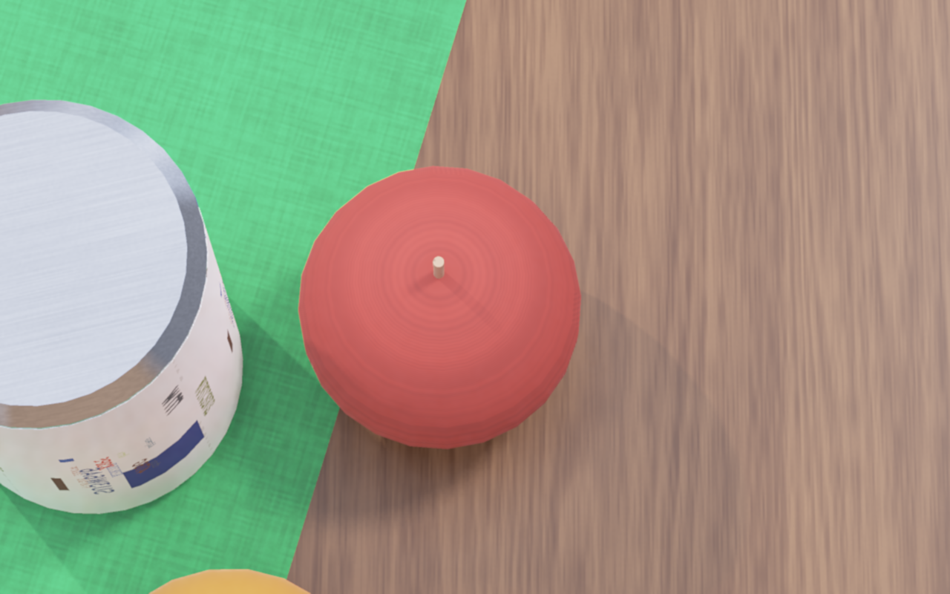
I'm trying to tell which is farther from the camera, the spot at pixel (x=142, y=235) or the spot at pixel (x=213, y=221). the spot at pixel (x=213, y=221)
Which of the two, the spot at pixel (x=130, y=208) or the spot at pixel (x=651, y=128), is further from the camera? the spot at pixel (x=651, y=128)
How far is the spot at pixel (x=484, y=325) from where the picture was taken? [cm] approximately 65.4 centimeters
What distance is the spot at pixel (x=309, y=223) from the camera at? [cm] approximately 72.3 centimeters
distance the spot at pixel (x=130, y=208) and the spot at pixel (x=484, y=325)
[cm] approximately 9.3 centimeters
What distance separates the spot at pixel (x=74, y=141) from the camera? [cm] approximately 61.3 centimeters
